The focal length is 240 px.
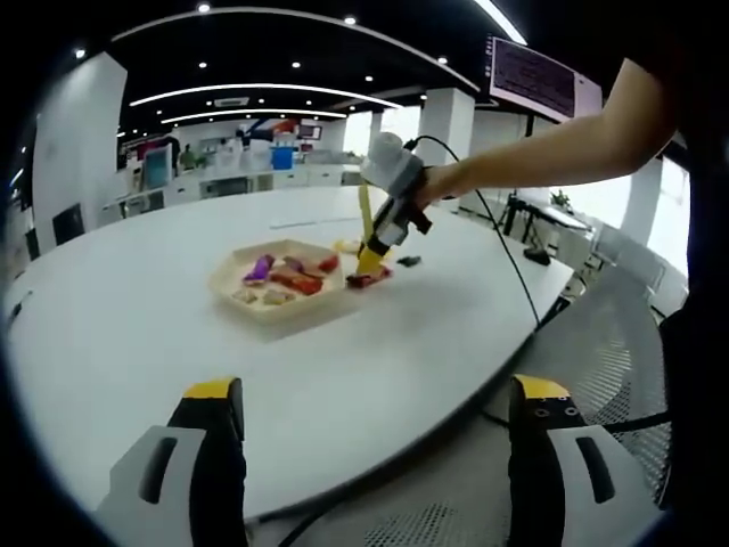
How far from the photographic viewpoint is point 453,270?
464 millimetres

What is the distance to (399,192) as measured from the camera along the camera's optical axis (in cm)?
29.3

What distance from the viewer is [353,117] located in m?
5.035

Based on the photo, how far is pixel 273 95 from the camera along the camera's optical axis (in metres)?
4.217

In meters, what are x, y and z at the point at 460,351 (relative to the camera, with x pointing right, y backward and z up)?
(0.105, -0.268, -0.091)

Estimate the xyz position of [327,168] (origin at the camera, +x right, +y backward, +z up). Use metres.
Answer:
(-0.535, -2.532, 1.244)

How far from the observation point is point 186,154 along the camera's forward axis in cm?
391.9

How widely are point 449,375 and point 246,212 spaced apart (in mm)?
763

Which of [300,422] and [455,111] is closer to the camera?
[300,422]

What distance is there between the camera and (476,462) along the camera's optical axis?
0.504 ft

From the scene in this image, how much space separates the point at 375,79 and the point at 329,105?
6.303 feet

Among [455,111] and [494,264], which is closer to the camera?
[494,264]

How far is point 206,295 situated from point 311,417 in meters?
0.252

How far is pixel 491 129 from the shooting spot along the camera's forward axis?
3.794 m

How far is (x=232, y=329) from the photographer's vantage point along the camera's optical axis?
9.93 inches

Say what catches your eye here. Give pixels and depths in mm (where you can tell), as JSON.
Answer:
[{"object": "red snack packet", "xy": [368, 277], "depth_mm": 381}, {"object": "black cable", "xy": [513, 256]}, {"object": "white table", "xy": [137, 342]}, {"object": "yellow packet", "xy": [345, 245], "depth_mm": 481}, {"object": "beige tray", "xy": [234, 299], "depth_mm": 270}, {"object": "grey mesh chair", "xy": [615, 342]}]

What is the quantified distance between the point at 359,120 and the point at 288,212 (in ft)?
18.413

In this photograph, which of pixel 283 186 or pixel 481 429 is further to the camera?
pixel 283 186
